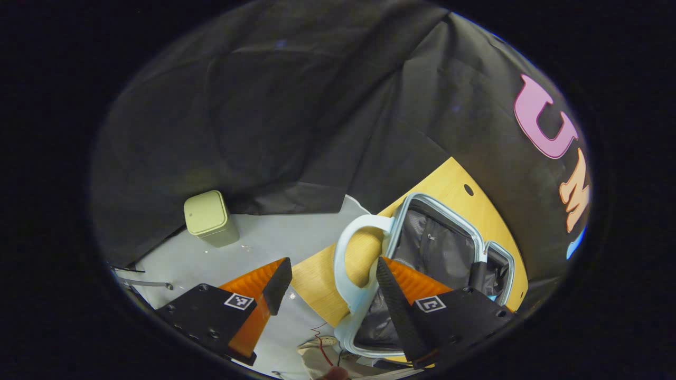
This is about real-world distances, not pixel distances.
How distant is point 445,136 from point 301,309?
1098mm

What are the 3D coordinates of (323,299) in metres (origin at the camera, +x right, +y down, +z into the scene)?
(-0.020, 0.166, 0.187)

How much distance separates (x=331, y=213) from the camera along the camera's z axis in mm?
1047

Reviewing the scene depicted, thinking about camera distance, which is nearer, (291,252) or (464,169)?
(464,169)

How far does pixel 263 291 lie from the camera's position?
0.078 metres

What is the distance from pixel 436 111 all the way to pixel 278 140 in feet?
2.081

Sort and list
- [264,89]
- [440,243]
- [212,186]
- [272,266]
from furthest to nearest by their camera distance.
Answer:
[212,186], [264,89], [440,243], [272,266]

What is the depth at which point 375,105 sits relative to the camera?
1.997 ft

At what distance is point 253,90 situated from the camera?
0.289m

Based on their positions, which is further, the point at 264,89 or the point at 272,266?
the point at 264,89

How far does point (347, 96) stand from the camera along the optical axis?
49.9 centimetres

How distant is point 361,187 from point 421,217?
81.8 cm

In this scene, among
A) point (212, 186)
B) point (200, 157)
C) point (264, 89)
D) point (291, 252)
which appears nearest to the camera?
point (264, 89)

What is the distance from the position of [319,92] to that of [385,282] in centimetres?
51.9

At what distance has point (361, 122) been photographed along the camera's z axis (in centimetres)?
66.2

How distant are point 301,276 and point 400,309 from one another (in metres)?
0.165

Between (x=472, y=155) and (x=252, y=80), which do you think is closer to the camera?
(x=252, y=80)

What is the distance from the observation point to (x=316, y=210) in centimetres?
98.7

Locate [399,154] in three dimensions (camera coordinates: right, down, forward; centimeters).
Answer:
(30.4, -21.6, 78.4)

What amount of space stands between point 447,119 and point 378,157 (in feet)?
1.418

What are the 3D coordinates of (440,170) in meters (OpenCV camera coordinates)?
(0.348, -0.085, 0.500)

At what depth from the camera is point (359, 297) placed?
172 millimetres

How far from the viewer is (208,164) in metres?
0.398
